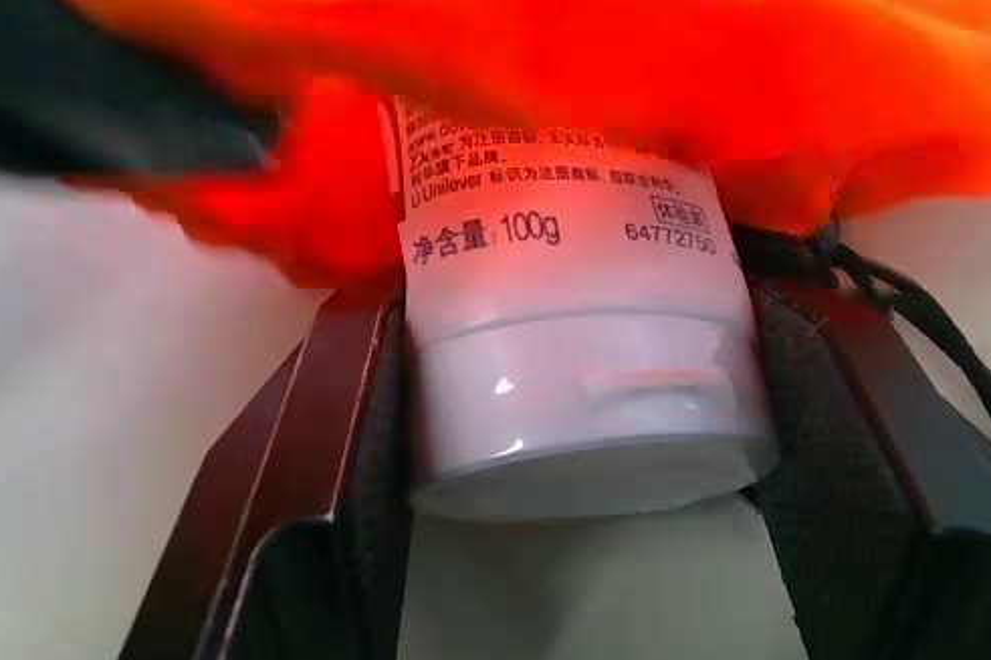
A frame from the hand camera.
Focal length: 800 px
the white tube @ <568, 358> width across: 3.5 cm.
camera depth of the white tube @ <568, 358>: 7.1 cm.
